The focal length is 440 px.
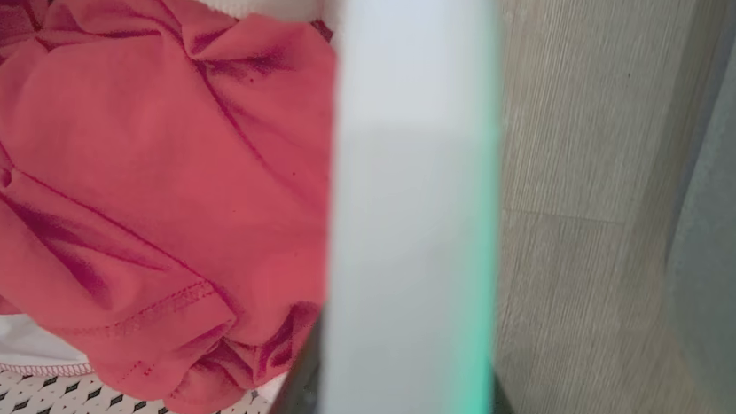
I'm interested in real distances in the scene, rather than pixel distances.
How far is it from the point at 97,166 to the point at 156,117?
29mm

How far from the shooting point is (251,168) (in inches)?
6.45

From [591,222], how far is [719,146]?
158mm

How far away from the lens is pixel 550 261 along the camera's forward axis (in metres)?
0.379

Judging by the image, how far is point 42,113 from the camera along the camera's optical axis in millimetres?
160

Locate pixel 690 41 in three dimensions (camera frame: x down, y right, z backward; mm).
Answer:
(-128, 249, -317)

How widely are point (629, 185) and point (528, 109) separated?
0.342 feet

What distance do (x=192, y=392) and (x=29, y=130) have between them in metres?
0.123

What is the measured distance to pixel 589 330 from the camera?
1.259 ft

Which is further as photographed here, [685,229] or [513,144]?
[513,144]

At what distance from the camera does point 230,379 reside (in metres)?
0.200

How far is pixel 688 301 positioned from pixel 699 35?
225 mm

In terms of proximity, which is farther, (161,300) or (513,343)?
(513,343)

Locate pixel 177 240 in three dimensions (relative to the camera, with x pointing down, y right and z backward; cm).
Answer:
(1.3, -7.5, -17.7)

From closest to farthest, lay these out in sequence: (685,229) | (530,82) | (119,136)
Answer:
(119,136)
(685,229)
(530,82)

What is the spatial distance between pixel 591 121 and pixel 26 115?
1.188 feet

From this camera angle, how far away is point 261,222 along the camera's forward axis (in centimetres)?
17.1

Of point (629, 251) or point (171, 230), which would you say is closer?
point (171, 230)

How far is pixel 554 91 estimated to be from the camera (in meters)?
0.349

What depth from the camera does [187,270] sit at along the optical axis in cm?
17.8

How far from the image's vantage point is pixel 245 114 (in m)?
0.165

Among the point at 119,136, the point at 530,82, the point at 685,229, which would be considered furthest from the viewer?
the point at 530,82

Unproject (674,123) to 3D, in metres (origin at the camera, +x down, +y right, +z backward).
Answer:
(-0.066, 0.244, -0.332)
